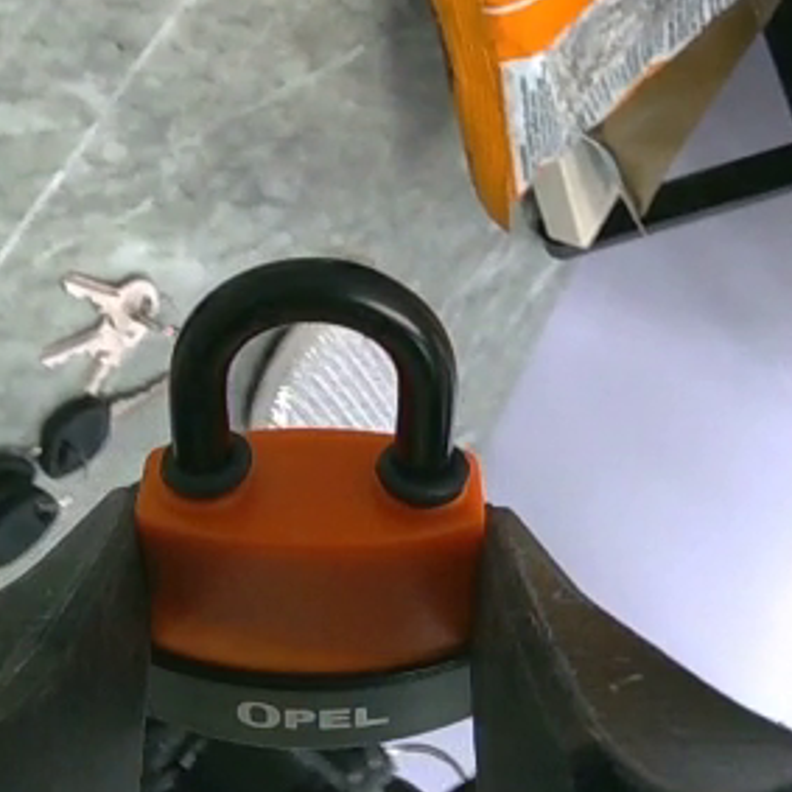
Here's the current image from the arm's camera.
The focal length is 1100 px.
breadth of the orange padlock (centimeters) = 4.1
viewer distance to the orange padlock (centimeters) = 12.5
